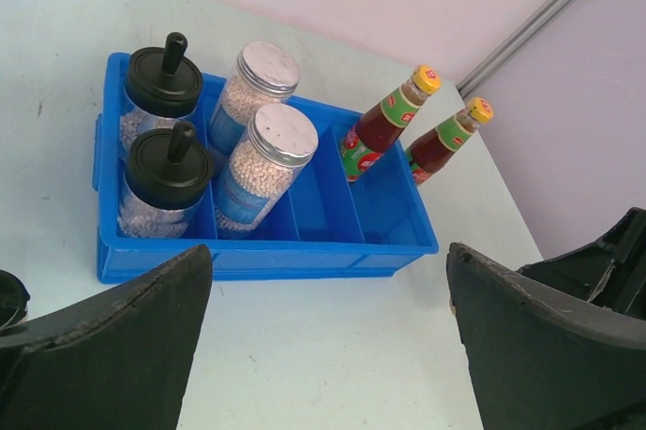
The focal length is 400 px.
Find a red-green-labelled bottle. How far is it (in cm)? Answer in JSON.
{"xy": [434, 148], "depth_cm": 51.9}
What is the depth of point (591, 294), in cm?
33.2
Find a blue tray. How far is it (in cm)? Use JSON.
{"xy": [343, 229], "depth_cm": 47.3}
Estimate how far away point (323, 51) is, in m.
0.708
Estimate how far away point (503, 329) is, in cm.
10.3
